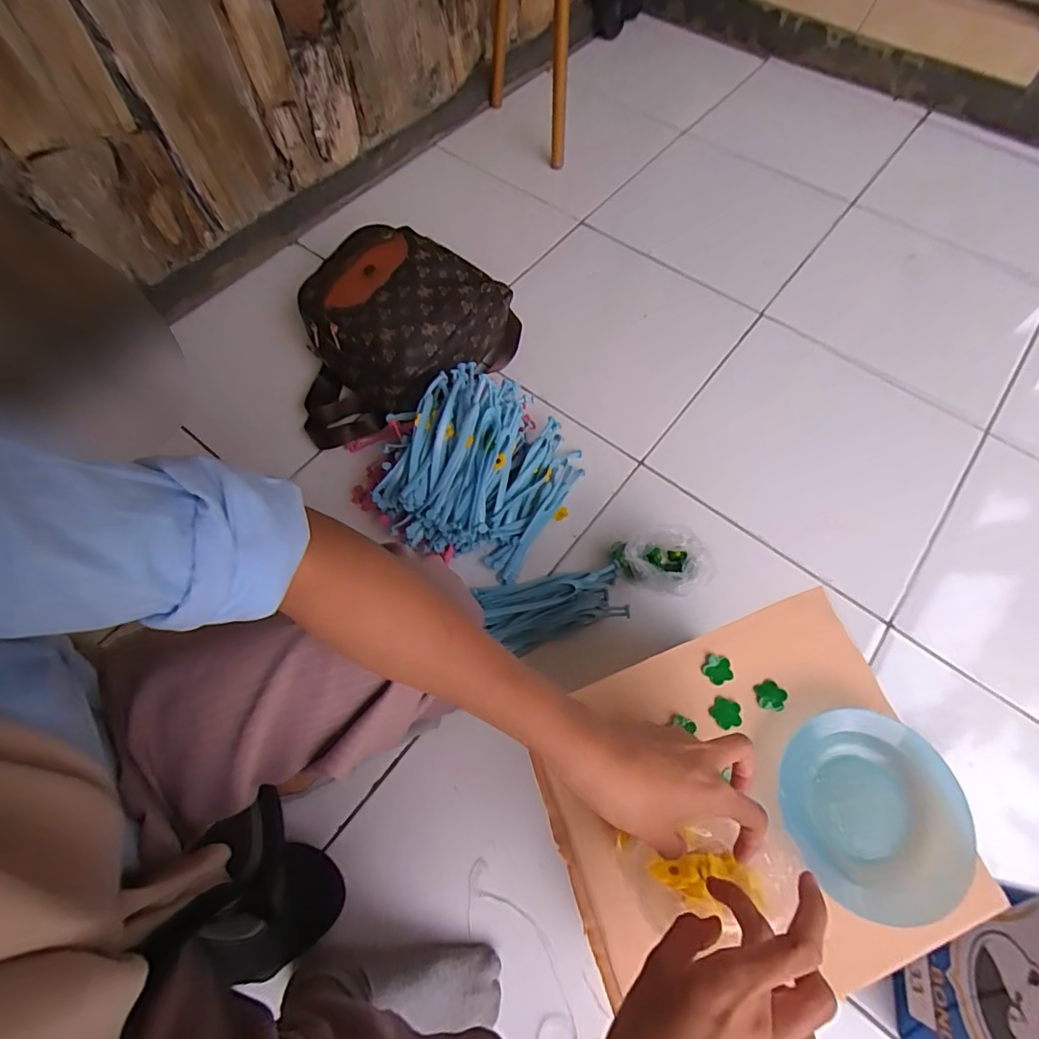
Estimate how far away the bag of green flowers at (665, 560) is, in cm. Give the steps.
Endpoints: (609, 559), (708, 559)
Real size: about 13.1 cm
Size in pixels = 708 - 609 = 99 px
Focal length: about 510 px
Distance = focal length * real size / size in pixels = 510 * 13.1 / 99 = 67.5 cm
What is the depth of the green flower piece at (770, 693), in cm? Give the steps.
Endpoints: (754, 695), (788, 695)
Real size: about 2.7 cm
Size in pixels = 788 - 754 = 34 px
Distance = focal length * real size / size in pixels = 510 * 2.7 / 34 = 40.5 cm
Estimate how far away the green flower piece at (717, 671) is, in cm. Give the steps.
Endpoints: (700, 670), (732, 670)
Real size: about 2.6 cm
Size in pixels = 732 - 700 = 32 px
Distance = focal length * real size / size in pixels = 510 * 2.6 / 32 = 41.4 cm
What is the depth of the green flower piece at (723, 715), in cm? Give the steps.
Endpoints: (725, 696), (725, 730)
Real size: about 2.7 cm
Size in pixels = 730 - 696 = 34 px
Distance = focal length * real size / size in pixels = 510 * 2.7 / 34 = 40.5 cm
